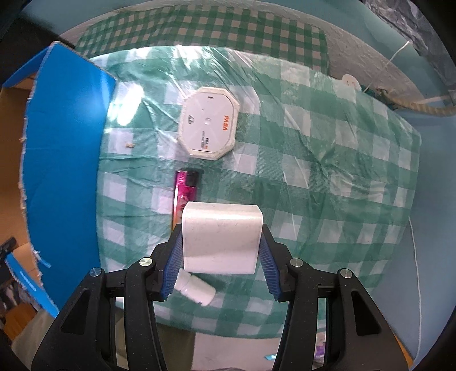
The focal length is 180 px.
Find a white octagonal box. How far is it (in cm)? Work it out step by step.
Position in the image: (209, 123)
Edges: (179, 119), (236, 126)
Size in the image = sqrt((236 - 179)^2 + (126 - 119)^2) = 57 px
Real size ≈ 5.1 cm
Depth = focal length * real size / size in the image = 180 * 5.1 / 57 = 16.1 cm
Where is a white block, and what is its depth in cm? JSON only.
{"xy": [222, 237], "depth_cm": 11.1}
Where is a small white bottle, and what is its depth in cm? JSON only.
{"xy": [197, 290], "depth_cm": 16.8}
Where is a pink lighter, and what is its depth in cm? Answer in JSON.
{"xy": [185, 191], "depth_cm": 16.7}
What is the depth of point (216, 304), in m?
0.195
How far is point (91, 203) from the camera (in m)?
0.176
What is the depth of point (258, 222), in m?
0.110
